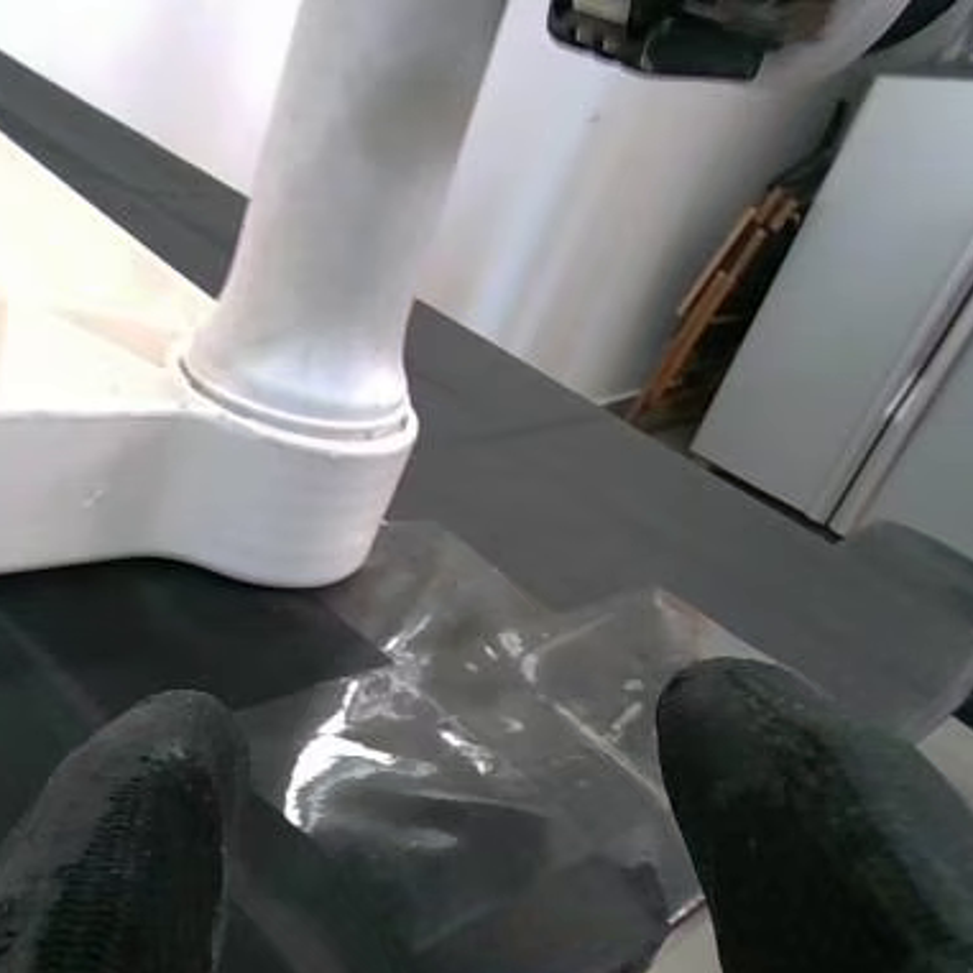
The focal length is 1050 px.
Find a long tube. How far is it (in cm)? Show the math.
Pixel: (300, 351)
Edge pixels: (255, 181), (434, 223)
Span in pixels = sqrt((434 - 255)^2 + (223 - 181)^2) = 184 px
Real span: about 3.5 cm
Depth = focal length * real span / span in pixels = 1050 * 3.5 / 184 = 20.0 cm
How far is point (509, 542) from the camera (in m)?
0.302
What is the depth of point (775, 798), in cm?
7.8
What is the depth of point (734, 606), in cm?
31.9
